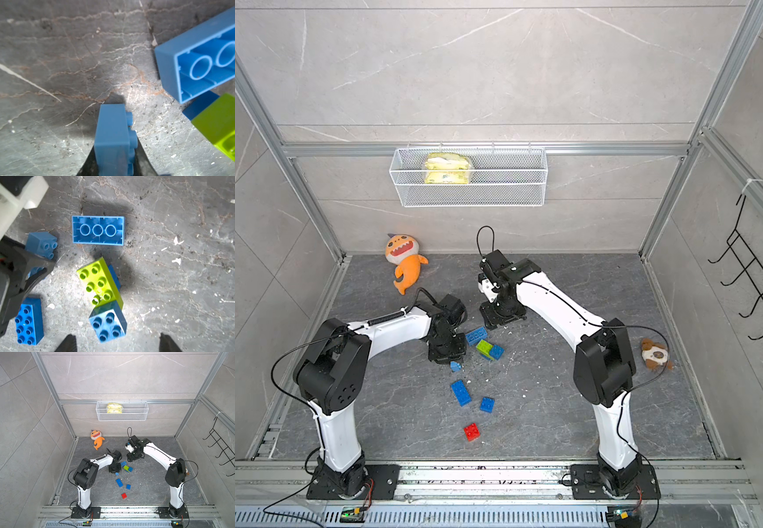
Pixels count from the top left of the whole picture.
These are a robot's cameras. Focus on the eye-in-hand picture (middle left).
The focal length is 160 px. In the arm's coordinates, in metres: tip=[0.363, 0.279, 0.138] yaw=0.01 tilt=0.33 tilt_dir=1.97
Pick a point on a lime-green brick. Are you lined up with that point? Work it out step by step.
Lime-green brick: at (97, 281)
Going straight down, the gripper lands at: (133, 276)
Offset right in the image ~ -0.039 m
Offset up in the image ~ 0.004 m
Image right, in the arm's axes = (cos(yaw), sin(yaw)) = (cos(0.01), sin(0.01)) = (1.000, 0.010)
Image up, in the arm's axes = (-sin(yaw), cos(yaw)) = (-0.010, 1.000)
Move = offset right * image right + offset up * image up = -0.039 * (1.000, 0.010) + 0.004 * (-0.010, 1.000) = (-0.039, 0.004) m
Target = tip + move = (0.363, 0.279) + (-0.039, 0.004) = (0.324, 0.283) m
Length of the move = sqrt((-0.039)**2 + 0.004**2) = 0.039 m
Lined up (within 0.02 m)? 0.039 >= 0.02, so no
